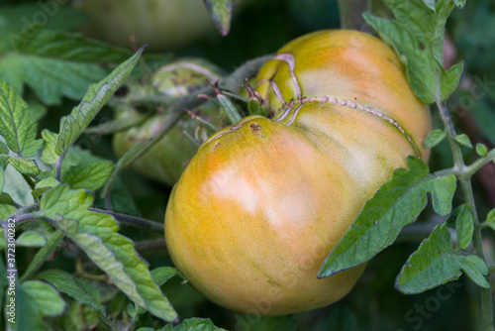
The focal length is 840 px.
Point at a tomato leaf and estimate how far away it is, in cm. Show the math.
Pixel: (105, 247)
Edges: (51, 189), (174, 319)
Size in the image = √((174 − 51)² + (319 − 189)²) = 179 px
Physical size ≈ 6.0 cm
Distance from the camera = focal length × physical size / size in the image = 840 × 6.0 / 179 = 28.2 cm
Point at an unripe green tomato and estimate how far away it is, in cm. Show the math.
Pixel: (294, 175)
Edges: (209, 298), (385, 45)
Size in the image = √((385 − 209)² + (298 − 45)²) = 308 px
Physical size ≈ 11.2 cm
Distance from the camera = focal length × physical size / size in the image = 840 × 11.2 / 308 = 30.5 cm
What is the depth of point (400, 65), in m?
0.340
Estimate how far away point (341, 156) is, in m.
0.305
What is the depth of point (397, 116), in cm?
32.1
